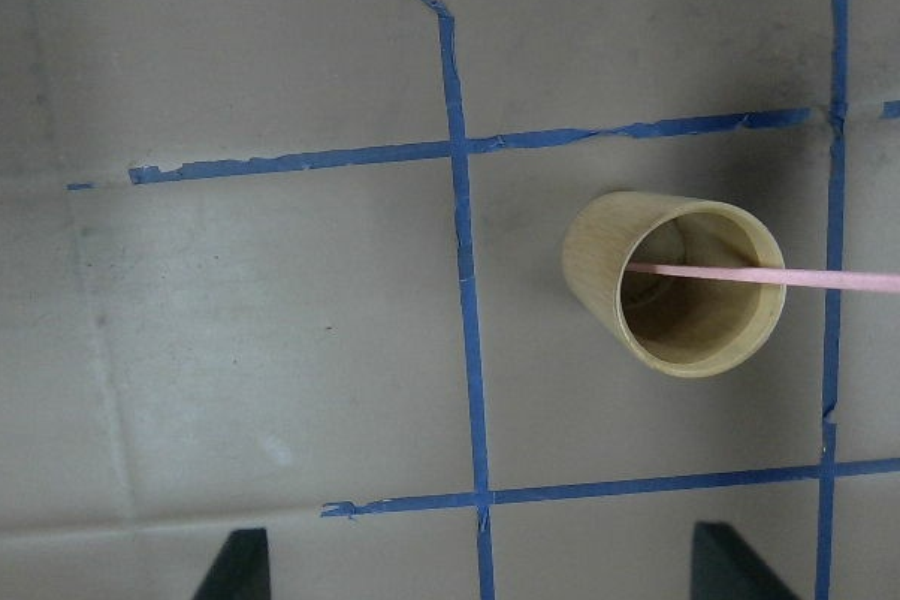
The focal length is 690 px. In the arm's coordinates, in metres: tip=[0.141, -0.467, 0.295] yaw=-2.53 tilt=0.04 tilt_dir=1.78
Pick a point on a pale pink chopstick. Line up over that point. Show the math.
Pale pink chopstick: pixel (782, 276)
Spot straight below the gripper: (451, 320)
Gap right in the image ≈ 0.149 m
Gap up in the image ≈ 0.041 m
Image right, in the arm's axes = (cos(yaw), sin(yaw)) = (cos(-2.53), sin(-2.53)) = (-0.819, -0.574)
Image up, in the arm's axes = (-sin(yaw), cos(yaw)) = (0.574, -0.819)
Move = gap right × image right + gap up × image up = 0.149 × (-0.819, -0.574) + 0.041 × (0.574, -0.819) = (-0.098, -0.119) m
Target = tip + move = (0.141, -0.467) + (-0.098, -0.119) = (0.043, -0.586) m
Distance to move = √((-0.098)² + (-0.119)²) = 0.154 m
Lined up before the move (within 0.02 m)? 0.154 ≥ 0.02, so no
